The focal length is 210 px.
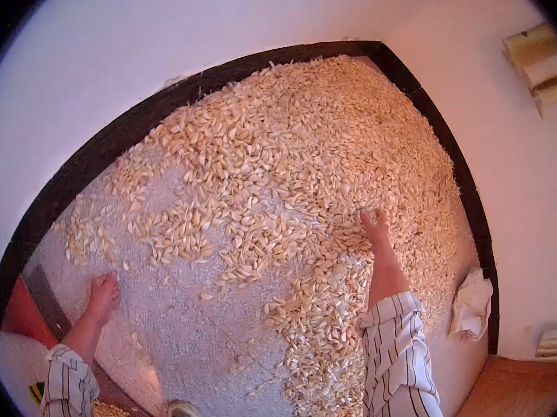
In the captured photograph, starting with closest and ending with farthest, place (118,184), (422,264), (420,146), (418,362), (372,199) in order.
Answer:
1. (418,362)
2. (118,184)
3. (372,199)
4. (422,264)
5. (420,146)

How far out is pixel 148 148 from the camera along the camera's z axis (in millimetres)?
425

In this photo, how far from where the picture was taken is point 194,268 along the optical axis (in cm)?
42.1

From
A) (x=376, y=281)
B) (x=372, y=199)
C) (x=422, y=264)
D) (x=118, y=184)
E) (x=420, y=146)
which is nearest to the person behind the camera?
(x=376, y=281)

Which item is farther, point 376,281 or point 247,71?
point 247,71

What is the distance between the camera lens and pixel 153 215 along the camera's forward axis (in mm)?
411

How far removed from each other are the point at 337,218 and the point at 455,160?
2.536ft

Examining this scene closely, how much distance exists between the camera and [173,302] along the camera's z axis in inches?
15.43

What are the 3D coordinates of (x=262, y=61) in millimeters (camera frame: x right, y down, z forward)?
(-49, -403, 480)

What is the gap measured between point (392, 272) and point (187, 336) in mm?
450

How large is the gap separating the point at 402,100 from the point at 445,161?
0.365 m

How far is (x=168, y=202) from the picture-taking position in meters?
0.430

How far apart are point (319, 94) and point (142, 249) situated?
63.0 centimetres

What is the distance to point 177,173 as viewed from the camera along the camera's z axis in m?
0.447

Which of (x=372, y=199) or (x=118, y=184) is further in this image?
(x=372, y=199)

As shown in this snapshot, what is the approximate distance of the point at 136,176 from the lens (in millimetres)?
402

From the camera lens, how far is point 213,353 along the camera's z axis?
392 millimetres

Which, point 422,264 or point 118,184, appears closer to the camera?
point 118,184

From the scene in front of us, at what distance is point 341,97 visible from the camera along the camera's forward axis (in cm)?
61.2

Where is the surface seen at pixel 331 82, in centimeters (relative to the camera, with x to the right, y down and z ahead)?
(17.5, -43.3, 62.3)

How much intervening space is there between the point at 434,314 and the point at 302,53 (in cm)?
108.7

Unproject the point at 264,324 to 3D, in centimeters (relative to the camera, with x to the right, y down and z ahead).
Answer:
(-3.5, 27.0, 44.4)

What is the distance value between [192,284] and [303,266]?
263 mm
